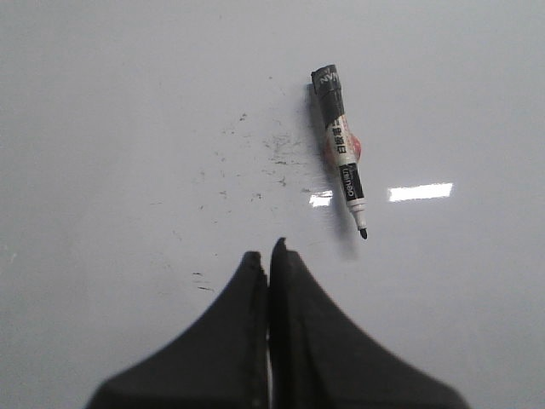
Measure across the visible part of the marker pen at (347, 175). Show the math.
Actual size ≈ 13.7 cm
Opposite edges: (322, 67), (362, 237)
Apparent size = √((362 − 322)² + (237 − 67)²) = 175 px
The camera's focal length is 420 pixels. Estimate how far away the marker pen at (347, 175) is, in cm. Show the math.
Distance = focal length × actual size / apparent size = 420 × 13.7 / 175 = 32.9 cm
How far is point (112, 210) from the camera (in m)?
0.356
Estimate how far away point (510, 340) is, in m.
0.324
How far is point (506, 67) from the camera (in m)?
0.349
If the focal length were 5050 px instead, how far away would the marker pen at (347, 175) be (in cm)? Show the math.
Distance = focal length × actual size / apparent size = 5050 × 13.7 / 175 = 395.3 cm
